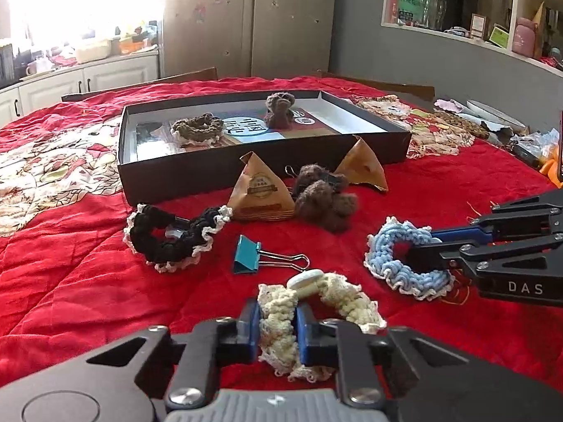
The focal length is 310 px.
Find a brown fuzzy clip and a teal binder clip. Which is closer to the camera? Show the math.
Brown fuzzy clip: at (322, 204), depth ≈ 22.1 cm
Teal binder clip: at (249, 252), depth ≈ 19.9 cm
Depths: 19.9 < 22.1
Closer to the camera: teal binder clip
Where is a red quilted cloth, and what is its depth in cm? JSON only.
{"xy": [42, 295], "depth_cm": 16.0}
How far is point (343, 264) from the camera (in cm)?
20.1
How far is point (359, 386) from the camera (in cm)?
6.3
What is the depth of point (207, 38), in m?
1.247
